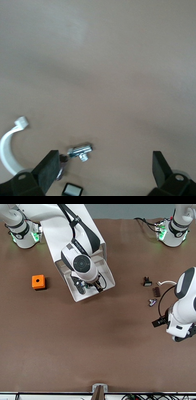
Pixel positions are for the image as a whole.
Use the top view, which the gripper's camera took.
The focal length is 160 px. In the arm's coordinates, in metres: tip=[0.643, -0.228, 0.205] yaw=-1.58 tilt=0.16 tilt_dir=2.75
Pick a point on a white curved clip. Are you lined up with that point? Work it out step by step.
White curved clip: at (7, 150)
Spot straight below the gripper: (116, 105)
Gap right in the image: about -0.292 m
Gap up in the image: about -0.125 m
Image right, in the arm's axes = (cos(yaw), sin(yaw)) = (cos(-1.58), sin(-1.58)) = (-0.009, -1.000)
Image up, in the arm's axes = (-sin(yaw), cos(yaw)) = (1.000, -0.009)
Move = gap right * image right + gap up * image up = -0.292 * (-0.009, -1.000) + (-0.125) * (1.000, -0.009) = (-0.122, 0.293) m
New position = tip + move = (0.643, -0.228) + (-0.122, 0.293) = (0.521, 0.065) m
Length of the move = sqrt((-0.122)^2 + 0.293^2) = 0.317 m
Lined up (within 0.02 m)? 0.317 >= 0.02, so no
